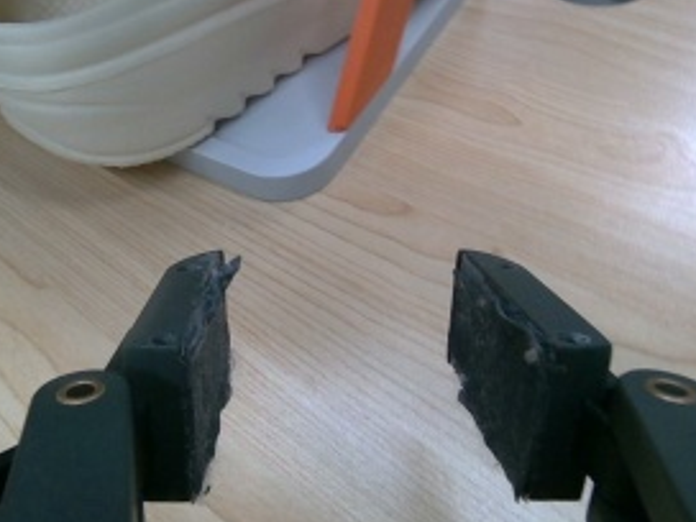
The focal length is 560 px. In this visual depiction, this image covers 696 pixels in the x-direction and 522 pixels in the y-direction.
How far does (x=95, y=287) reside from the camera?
0.590ft

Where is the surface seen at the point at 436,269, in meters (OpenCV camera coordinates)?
(0.027, 0.003, 0.178)

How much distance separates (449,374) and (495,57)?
5.64 inches

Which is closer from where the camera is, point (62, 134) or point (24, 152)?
point (62, 134)

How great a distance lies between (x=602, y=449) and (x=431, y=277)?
0.105m

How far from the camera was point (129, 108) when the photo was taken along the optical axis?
0.171 metres

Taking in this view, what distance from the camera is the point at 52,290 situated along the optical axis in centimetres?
18.0

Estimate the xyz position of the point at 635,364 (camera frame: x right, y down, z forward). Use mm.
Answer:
(78, 28, 158)

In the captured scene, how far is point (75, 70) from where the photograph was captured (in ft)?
0.519

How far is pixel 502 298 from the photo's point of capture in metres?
0.088

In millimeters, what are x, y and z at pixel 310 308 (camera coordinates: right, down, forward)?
(-12, 15, 172)

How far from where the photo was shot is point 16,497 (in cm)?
5.0

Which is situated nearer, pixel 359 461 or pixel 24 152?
pixel 359 461

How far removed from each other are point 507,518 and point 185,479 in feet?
0.306

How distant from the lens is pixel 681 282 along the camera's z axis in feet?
0.567

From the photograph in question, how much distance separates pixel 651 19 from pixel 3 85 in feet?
0.822

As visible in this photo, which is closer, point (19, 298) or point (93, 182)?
point (19, 298)

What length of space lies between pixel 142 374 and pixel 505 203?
150mm

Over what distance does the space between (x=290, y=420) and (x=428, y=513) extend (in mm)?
42

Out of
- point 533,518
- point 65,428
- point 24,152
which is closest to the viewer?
point 65,428

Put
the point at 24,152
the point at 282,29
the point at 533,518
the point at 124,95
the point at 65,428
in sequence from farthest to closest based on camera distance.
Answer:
1. the point at 24,152
2. the point at 282,29
3. the point at 124,95
4. the point at 533,518
5. the point at 65,428

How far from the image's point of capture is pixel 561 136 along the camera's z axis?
0.685 feet

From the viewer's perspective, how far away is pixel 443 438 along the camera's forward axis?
0.148 m
